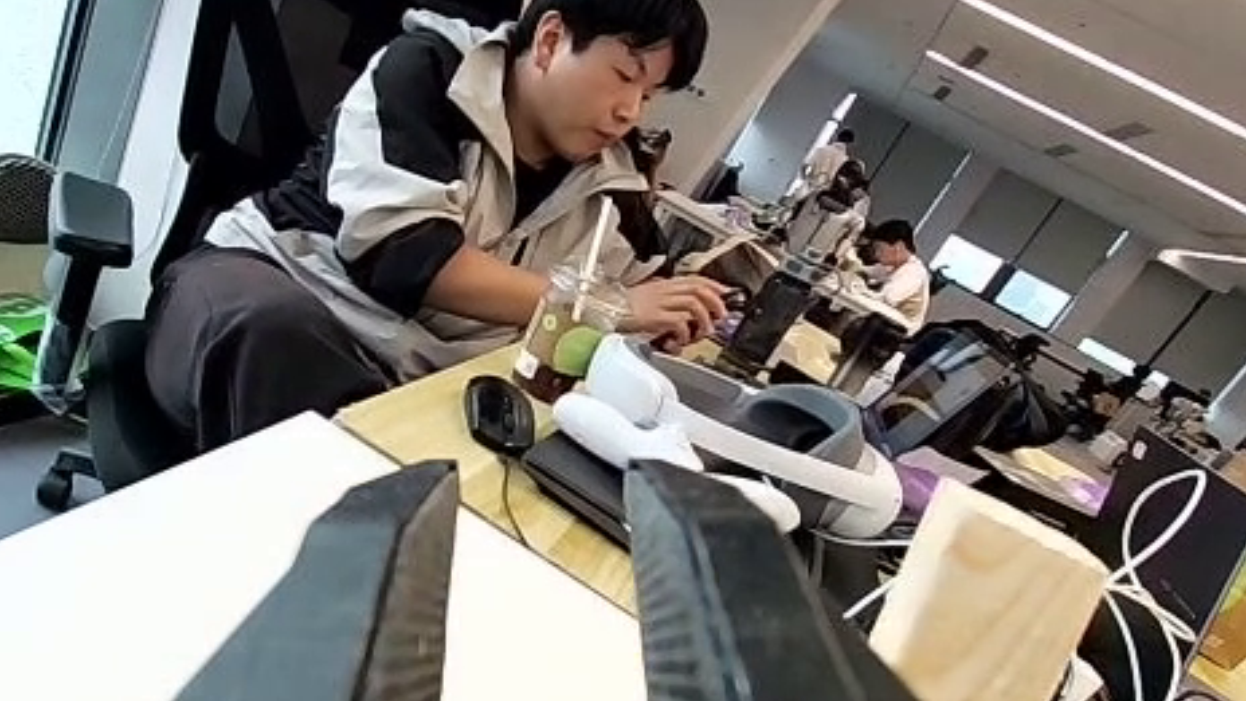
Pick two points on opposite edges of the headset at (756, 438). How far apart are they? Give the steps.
Actual size ≈ 29.8 cm
Opposite edges: (587, 387), (900, 483)
Apparent size = √((900 − 587)² + (483 − 387)²) = 327 px
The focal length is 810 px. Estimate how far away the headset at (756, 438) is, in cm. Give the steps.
Distance from the camera = focal length × actual size ÷ apparent size = 810 × 29.8 ÷ 327 = 73.8 cm
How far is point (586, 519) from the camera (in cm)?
63.6
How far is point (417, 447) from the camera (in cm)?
62.2
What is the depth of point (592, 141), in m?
1.046
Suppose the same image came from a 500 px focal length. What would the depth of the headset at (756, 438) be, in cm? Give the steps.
Distance from the camera = focal length × actual size ÷ apparent size = 500 × 29.8 ÷ 327 = 45.6 cm
